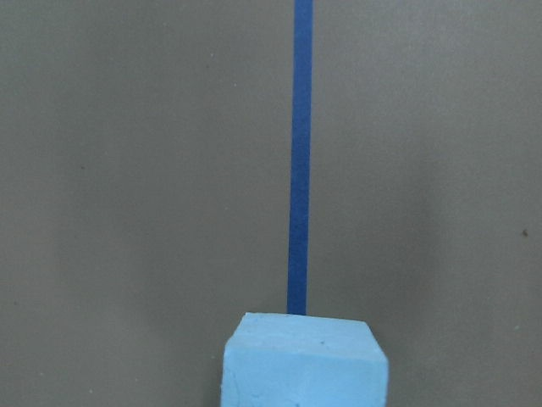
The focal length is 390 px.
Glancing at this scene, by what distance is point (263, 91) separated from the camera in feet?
0.685

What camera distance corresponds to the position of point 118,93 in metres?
0.217

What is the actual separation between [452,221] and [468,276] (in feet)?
0.093

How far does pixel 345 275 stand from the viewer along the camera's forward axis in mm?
200

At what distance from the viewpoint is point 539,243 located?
191 mm

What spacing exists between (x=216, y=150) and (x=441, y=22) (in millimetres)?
135

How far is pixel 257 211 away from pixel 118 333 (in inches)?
3.92

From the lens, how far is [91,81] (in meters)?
0.218

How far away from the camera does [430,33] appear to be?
202 millimetres

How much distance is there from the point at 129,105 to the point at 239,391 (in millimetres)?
158

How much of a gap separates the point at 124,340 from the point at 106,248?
50mm

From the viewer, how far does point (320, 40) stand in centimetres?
20.7

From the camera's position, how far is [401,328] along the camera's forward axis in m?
0.195

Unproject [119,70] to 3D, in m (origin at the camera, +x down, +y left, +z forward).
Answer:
(-0.073, 0.084, 0.217)

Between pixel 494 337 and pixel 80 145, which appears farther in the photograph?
pixel 80 145

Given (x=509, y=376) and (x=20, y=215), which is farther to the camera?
(x=20, y=215)

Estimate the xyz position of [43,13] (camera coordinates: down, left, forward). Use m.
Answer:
(-0.108, 0.131, 0.223)

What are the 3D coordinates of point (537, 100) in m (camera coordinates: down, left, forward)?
(-0.051, -0.134, 0.195)

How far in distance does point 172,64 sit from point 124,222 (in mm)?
90

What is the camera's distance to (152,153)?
0.698 feet
